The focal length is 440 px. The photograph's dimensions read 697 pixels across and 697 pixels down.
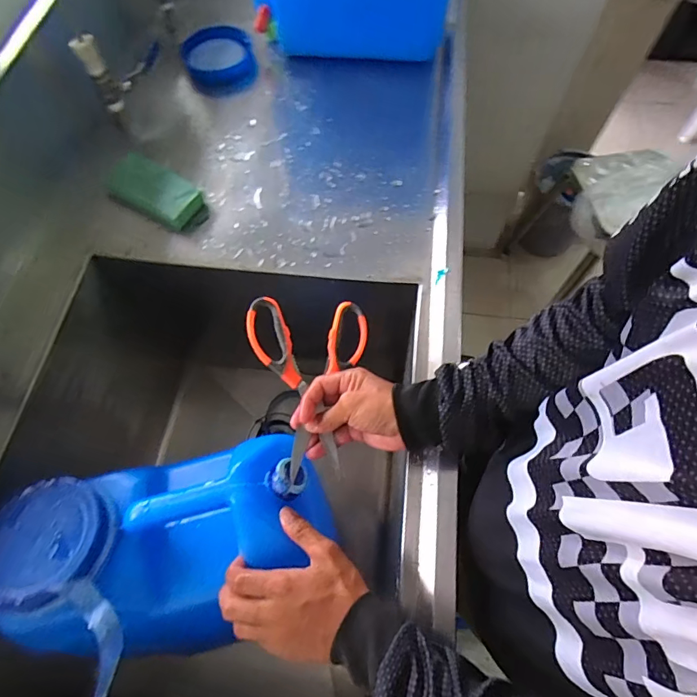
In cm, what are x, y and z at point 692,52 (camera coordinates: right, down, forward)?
(163.4, -140.7, 207.9)

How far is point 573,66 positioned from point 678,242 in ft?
4.296

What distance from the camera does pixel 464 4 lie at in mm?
1054

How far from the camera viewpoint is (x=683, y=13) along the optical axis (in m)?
1.932

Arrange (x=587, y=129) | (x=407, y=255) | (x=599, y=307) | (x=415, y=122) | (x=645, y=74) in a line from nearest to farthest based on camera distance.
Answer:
(x=599, y=307) → (x=407, y=255) → (x=415, y=122) → (x=587, y=129) → (x=645, y=74)

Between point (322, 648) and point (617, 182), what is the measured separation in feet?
4.435

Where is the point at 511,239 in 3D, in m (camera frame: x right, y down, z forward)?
(0.614, -0.410, 1.653)

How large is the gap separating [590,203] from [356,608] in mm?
1218

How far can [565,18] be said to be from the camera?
1107 millimetres

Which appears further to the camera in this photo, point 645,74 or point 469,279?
point 645,74

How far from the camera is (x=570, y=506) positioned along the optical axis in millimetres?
273

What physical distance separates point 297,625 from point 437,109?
0.721 metres

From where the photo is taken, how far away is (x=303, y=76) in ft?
2.522

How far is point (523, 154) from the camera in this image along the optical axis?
155.1cm

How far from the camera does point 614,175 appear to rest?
123.2 centimetres

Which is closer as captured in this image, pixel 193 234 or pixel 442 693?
pixel 442 693

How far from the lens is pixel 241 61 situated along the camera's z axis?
77.0 cm

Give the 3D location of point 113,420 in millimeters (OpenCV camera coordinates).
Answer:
(-543, 167, 1011)

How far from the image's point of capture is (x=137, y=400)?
3.430ft

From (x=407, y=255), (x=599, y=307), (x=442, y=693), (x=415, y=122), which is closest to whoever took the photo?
(x=442, y=693)

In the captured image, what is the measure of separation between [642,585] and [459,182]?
1.869 ft

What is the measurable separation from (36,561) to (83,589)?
0.174 feet

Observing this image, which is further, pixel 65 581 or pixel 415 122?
pixel 415 122
